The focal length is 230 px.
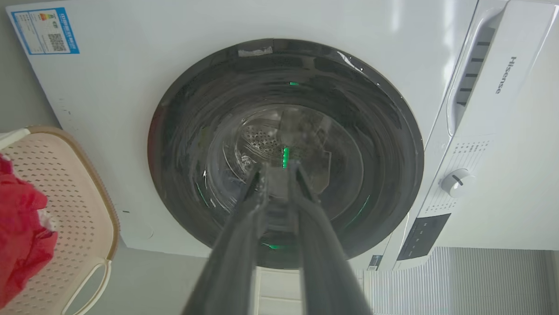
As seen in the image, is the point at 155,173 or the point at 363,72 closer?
the point at 363,72

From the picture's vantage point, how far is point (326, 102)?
36.7 cm

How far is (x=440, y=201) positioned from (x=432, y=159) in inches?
5.77

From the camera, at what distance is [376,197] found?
44.9 cm

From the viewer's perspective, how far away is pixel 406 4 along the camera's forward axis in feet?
0.973

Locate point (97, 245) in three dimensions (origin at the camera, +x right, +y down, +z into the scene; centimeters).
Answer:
(-38.4, 18.6, 47.8)

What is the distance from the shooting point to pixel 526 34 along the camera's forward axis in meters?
0.312

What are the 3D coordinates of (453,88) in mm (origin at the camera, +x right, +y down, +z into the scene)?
(285, -113, 363)

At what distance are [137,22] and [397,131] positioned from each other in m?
0.449

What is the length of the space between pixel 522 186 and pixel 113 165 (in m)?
1.030

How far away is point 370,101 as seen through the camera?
0.348 m

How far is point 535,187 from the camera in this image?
576mm

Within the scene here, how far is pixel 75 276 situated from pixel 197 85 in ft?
1.438

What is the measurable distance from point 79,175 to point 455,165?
73.6cm

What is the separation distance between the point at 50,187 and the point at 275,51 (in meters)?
0.510

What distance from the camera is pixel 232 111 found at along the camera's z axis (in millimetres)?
400

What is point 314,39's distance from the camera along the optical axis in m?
0.326

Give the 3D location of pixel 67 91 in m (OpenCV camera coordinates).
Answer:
(-0.413, -0.129, 0.432)

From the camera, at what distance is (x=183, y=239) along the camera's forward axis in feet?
2.079
